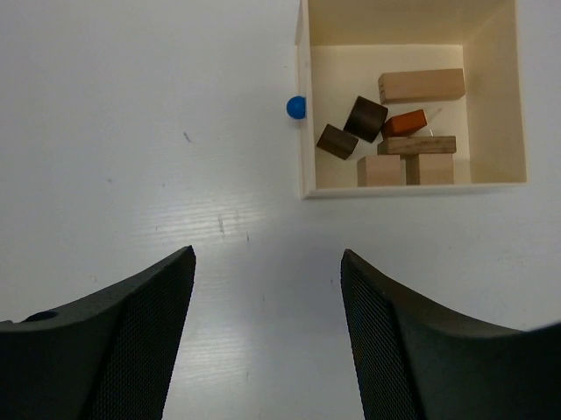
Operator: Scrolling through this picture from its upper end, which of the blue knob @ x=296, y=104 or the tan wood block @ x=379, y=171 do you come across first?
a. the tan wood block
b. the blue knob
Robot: b
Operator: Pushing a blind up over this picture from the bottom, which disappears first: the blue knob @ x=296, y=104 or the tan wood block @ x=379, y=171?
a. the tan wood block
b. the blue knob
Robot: a
